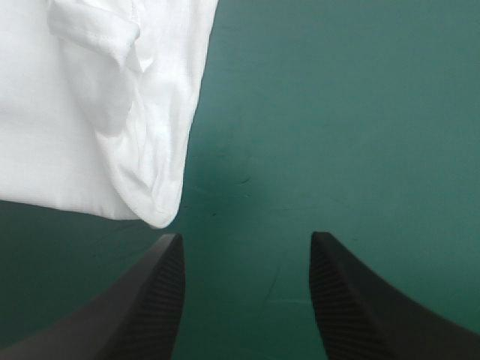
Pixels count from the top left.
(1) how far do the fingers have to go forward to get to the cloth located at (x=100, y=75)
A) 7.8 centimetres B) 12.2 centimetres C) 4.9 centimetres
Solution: B) 12.2 centimetres
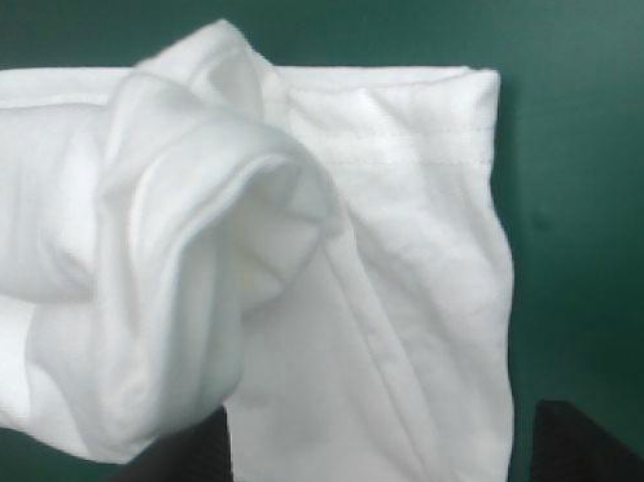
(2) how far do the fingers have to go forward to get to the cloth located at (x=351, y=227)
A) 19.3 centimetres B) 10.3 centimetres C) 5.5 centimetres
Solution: C) 5.5 centimetres
